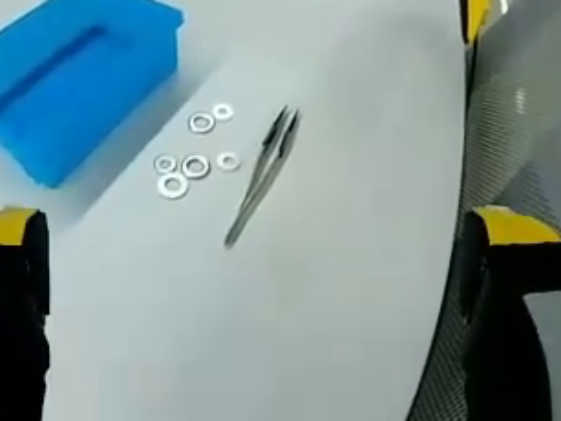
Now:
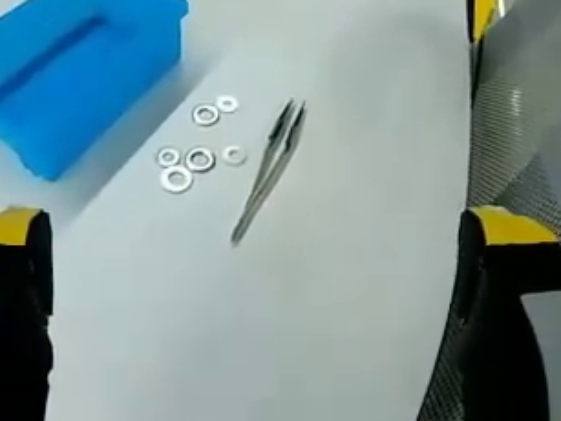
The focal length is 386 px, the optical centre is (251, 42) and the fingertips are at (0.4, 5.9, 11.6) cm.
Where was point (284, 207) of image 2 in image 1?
[278, 212]
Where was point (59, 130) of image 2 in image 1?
[59, 139]
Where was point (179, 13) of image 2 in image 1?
[176, 23]
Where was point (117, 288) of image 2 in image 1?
[116, 290]
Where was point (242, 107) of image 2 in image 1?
[237, 114]
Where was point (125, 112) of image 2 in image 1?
[123, 120]
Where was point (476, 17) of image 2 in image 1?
[469, 19]
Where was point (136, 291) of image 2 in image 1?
[133, 294]
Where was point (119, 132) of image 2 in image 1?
[118, 140]
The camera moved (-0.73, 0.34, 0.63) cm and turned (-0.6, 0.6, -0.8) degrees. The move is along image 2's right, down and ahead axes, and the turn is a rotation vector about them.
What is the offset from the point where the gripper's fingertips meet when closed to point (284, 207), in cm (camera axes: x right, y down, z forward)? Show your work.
In image 1: (278, 212)
Lens distortion: noticeable, but triangulation still works here
Without the rotation = (278, 212) rotated by (0.6, -0.6, 0.8) degrees = (271, 207)
Shift in x = 271 - 284 = -13 px
Pixels from centre = 271 - 251 = 20 px
Depth = (focal length * move right - pixels from centre * move ahead) / shift = (386 * (-0.73) - 20 * 0.63) / (-13) = (-281.78 - 12.6) / (-13) = -294.38 / (-13) = 22.6 cm
Right of the camera: about 2.1 cm
Down from the camera: about 10.4 cm
From the fingertips = (right, down, depth) - fingertips = (2.1, 10.4, 22.6) - (0.4, 5.9, 11.6) = (1.7, 4.5, 11.0) cm
Is that point where the fingertips would close? no
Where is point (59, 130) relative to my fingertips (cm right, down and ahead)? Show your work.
In image 1: (59, 139)
Lens distortion: too large to triangulate
Depth: about 20.2 cm
Right of the camera: about -11.2 cm
Down from the camera: about 5.2 cm
From the fingertips = (right, down, depth) - fingertips = (-11.2, 5.2, 20.2) - (0.4, 5.9, 11.6) = (-11.6, -0.7, 8.6) cm
Is that point where the fingertips would close? no
